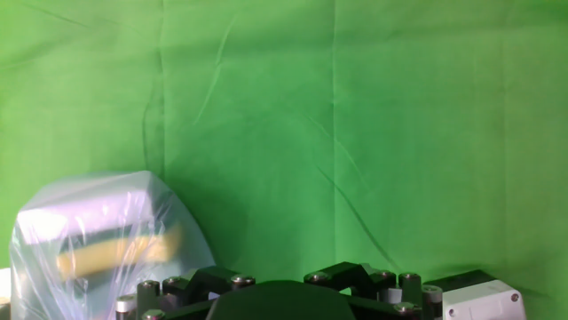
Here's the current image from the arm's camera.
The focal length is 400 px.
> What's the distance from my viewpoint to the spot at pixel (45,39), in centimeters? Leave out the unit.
41.7
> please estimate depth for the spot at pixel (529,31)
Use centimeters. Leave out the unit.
42.5
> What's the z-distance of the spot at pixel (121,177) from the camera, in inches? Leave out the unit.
14.5
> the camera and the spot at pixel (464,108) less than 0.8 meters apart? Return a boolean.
true
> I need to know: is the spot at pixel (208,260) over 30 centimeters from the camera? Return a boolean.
true
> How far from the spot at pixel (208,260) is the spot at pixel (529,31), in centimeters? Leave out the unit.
40.2
